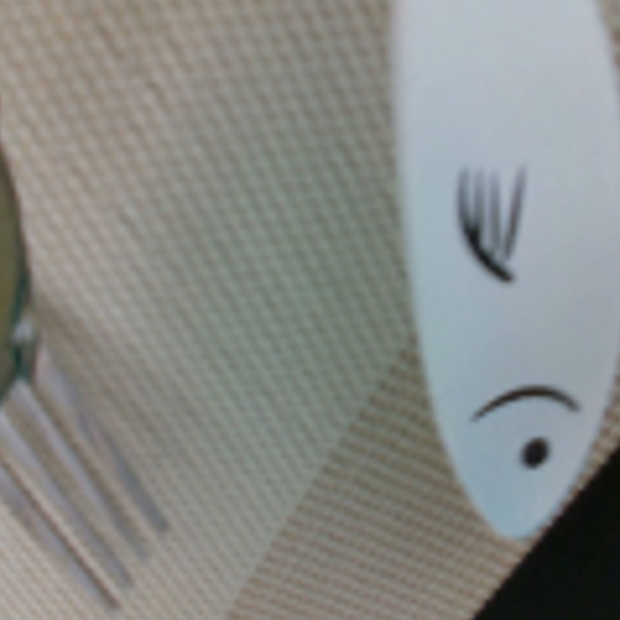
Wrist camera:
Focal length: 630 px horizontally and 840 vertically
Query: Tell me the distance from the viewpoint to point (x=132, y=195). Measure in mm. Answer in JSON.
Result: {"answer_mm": 106}
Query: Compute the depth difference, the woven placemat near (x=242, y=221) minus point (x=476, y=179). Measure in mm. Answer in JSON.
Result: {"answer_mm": 21}
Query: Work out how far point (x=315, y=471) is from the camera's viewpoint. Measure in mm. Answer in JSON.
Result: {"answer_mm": 123}
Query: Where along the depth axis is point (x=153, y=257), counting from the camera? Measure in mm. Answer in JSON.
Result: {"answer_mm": 109}
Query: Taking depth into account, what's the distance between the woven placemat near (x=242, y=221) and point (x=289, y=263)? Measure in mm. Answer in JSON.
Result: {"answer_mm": 10}
